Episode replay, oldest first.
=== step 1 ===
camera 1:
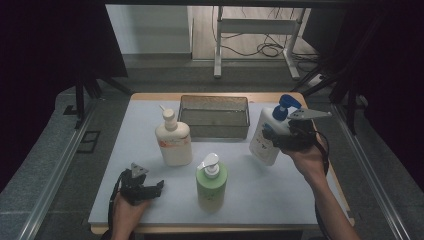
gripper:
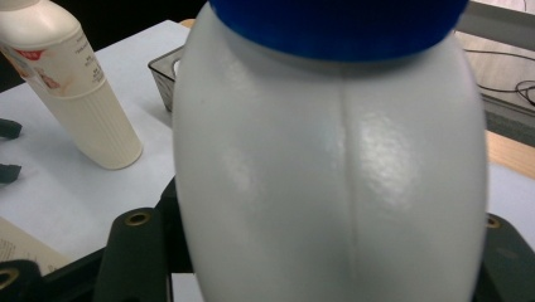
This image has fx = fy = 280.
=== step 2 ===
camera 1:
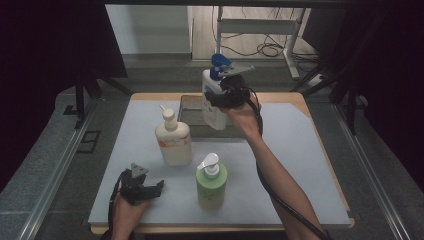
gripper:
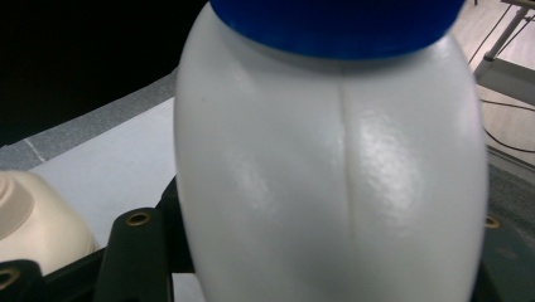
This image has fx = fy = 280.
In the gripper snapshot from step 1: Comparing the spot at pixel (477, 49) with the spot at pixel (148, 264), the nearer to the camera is the spot at pixel (148, 264).
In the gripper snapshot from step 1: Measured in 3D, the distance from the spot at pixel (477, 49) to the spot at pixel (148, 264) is 2.245 meters.
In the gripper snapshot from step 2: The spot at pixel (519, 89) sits 1.266 meters from the camera.
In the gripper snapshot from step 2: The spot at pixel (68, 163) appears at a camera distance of 0.398 meters.
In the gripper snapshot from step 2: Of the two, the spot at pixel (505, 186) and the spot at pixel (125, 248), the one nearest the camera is the spot at pixel (125, 248).
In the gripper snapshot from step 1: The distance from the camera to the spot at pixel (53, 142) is 0.371 meters.
